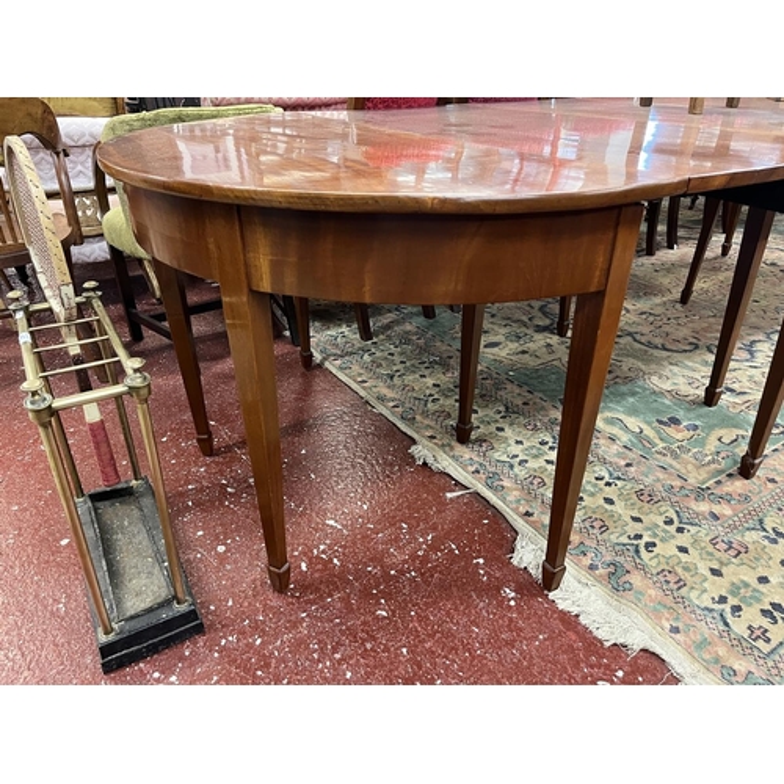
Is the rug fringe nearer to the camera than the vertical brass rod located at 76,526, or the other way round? the vertical brass rod
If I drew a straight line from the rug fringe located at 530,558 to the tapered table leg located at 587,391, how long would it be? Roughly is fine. 2 feet
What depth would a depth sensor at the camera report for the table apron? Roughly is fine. 5 feet
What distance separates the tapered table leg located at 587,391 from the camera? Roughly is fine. 5 feet
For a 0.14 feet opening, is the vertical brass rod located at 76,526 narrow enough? yes
